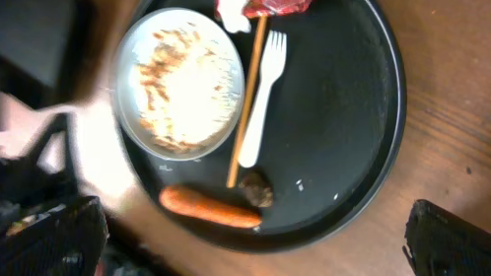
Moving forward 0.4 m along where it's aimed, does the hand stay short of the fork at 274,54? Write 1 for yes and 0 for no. 0
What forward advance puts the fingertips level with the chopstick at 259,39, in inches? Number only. 11.6
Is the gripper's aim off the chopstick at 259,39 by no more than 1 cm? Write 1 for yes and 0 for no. 0
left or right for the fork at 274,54 right
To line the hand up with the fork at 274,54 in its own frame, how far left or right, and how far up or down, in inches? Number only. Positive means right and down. (0.8, 1.4)
